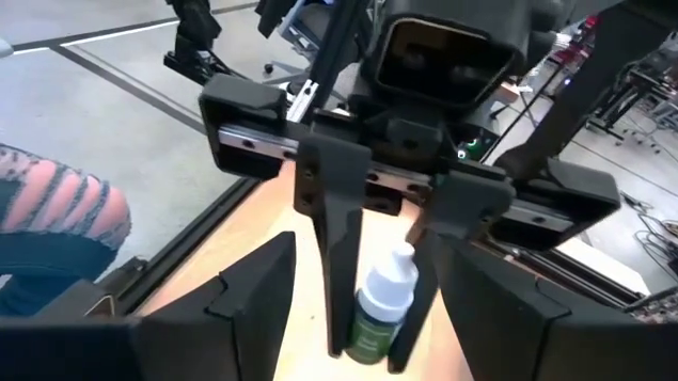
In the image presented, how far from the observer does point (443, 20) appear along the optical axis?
0.111m

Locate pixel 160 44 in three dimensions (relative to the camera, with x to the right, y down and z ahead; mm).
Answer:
(-1229, -1008, 2362)

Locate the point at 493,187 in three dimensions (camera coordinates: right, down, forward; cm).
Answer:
(6.1, -0.1, 13.6)

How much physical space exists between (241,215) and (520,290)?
407 mm

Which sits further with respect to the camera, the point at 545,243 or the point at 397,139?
the point at 545,243

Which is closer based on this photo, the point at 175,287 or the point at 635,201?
the point at 175,287

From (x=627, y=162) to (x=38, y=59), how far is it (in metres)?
5.532

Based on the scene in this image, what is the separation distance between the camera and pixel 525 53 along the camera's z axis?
0.384ft

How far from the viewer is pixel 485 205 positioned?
137mm

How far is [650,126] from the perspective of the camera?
185.97 inches

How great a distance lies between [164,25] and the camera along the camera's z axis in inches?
102.36

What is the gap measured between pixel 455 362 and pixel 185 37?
628 millimetres

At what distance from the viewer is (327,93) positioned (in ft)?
1.848

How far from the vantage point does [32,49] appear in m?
1.807

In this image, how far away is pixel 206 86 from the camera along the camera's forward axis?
5.60 inches

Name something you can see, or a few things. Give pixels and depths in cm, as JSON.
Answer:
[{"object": "small bottle", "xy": [383, 303], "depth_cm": 11.0}]

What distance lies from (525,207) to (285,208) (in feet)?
1.179

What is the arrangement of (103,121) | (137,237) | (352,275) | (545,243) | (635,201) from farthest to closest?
(635,201) → (103,121) → (137,237) → (545,243) → (352,275)
